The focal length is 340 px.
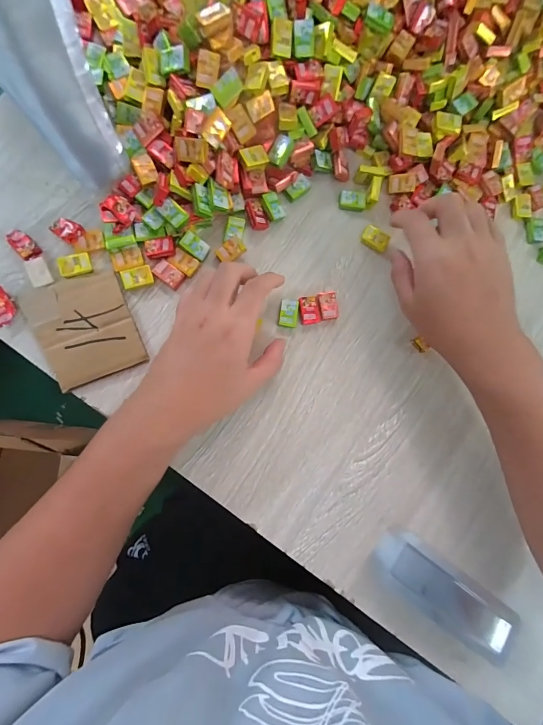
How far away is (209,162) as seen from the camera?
0.970ft

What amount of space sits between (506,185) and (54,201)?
0.456 metres

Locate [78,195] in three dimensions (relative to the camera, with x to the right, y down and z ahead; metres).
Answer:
(-0.180, -0.156, 0.320)

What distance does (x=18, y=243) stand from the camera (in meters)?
0.300

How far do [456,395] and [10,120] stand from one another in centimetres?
48.2

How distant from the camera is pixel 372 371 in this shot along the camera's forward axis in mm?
337

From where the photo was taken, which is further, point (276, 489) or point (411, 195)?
point (411, 195)

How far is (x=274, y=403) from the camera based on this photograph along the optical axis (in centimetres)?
32.2

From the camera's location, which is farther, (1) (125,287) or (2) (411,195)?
(2) (411,195)

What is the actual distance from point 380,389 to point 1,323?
0.346 m

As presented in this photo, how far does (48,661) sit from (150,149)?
0.419 meters

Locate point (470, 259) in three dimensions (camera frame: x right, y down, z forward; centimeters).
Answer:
(15.7, -8.1, 27.1)

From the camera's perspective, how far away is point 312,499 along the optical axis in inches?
12.45

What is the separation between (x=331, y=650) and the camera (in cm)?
28.7

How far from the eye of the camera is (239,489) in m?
0.310

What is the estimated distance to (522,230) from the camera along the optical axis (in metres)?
0.379

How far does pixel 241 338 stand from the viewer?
26.7cm

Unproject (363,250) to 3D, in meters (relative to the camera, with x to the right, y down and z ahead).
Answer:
(0.094, -0.113, 0.349)

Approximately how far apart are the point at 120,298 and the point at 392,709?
1.252 ft

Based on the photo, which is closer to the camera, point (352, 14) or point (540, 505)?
point (540, 505)

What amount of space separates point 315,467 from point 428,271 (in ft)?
0.650
